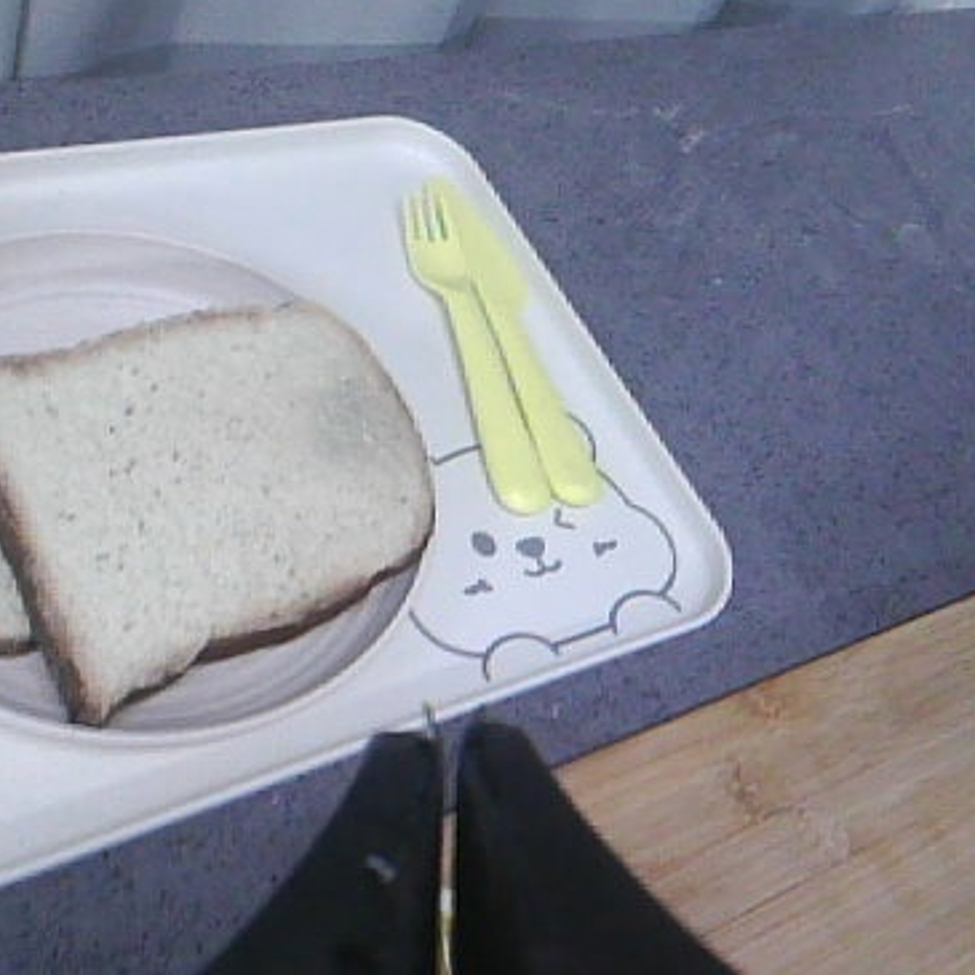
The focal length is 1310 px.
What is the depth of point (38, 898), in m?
0.35
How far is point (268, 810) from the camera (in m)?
0.39
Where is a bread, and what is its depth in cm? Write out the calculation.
Position in the image: (196, 482)
Endpoints: (5, 555), (390, 382)
Apparent size = sqrt((390 - 5)^2 + (555 - 382)^2) = 422 px
Actual size: about 13.4 cm
Depth = focal length * actual size / apparent size = 1310 * 13.4 / 422 = 41.6 cm
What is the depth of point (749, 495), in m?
0.52
